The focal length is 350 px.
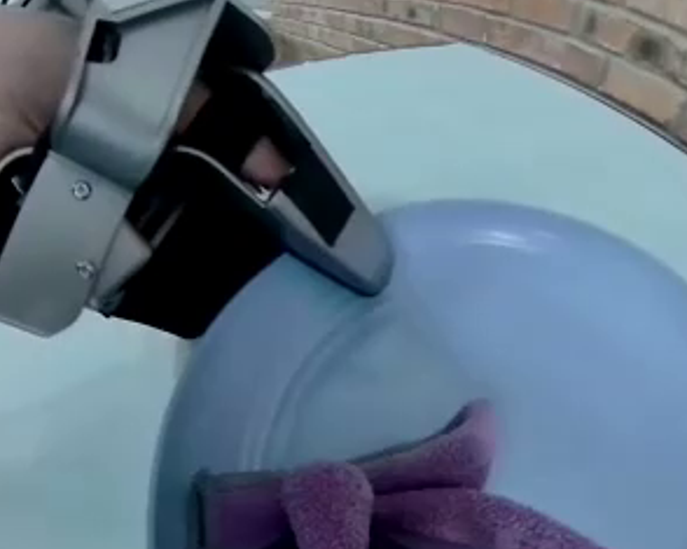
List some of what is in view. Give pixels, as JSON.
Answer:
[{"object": "purple cloth", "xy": [403, 512]}]

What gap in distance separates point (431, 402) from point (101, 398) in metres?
0.155

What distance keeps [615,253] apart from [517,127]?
0.211 metres

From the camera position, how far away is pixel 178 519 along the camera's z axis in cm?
9.5

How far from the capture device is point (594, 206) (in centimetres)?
22.7

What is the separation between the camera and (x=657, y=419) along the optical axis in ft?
0.376

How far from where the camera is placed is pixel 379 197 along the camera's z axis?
0.244 m

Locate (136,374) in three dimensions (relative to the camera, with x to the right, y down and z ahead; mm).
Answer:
(-101, 45, 153)

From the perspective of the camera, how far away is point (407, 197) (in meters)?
0.242

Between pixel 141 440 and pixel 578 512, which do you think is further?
pixel 141 440

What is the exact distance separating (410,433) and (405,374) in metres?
0.025

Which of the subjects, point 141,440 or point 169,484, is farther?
point 141,440

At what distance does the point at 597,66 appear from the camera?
15.15 inches

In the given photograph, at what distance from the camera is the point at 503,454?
0.384 feet

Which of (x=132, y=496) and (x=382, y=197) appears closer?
(x=132, y=496)

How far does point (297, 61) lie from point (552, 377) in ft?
4.925

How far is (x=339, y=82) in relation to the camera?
0.425 metres

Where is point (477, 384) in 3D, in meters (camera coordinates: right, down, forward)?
(0.056, 0.044, 0.137)
